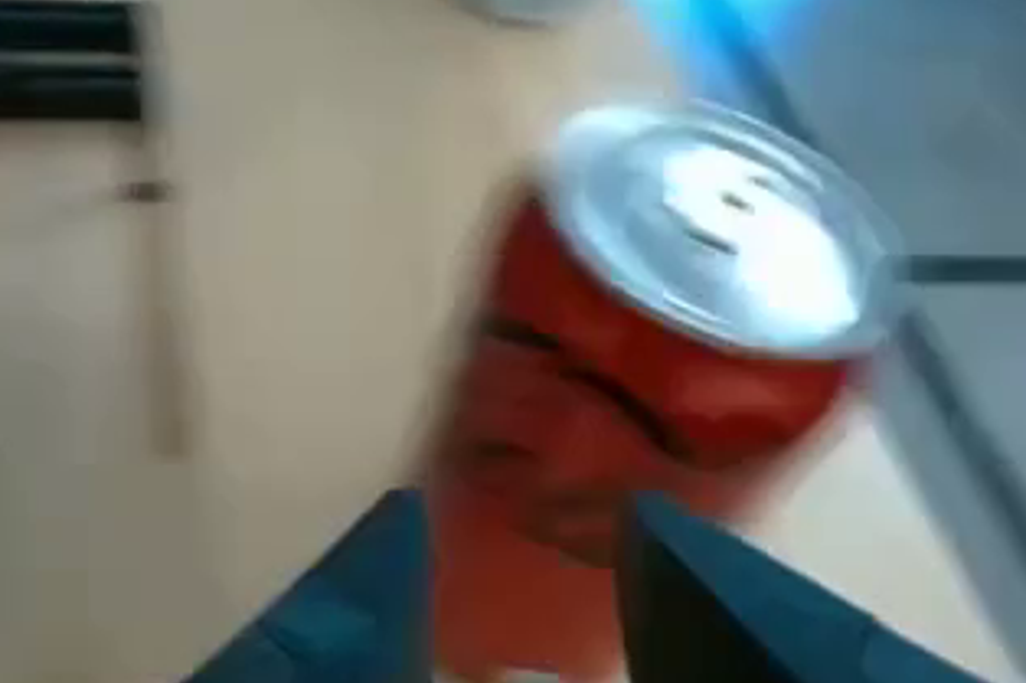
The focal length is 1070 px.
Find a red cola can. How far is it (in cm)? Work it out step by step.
Location: (691, 285)
Opposite edges: (477, 315), (760, 491)
Span in pixels = sqrt((760 - 477)^2 + (491 - 315)^2) = 333 px
Physical span ≈ 5.1 cm
Distance = focal length * physical span / span in pixels = 1070 * 5.1 / 333 = 16.4 cm
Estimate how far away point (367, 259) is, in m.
0.310
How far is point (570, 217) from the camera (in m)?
0.156
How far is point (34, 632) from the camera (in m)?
0.366
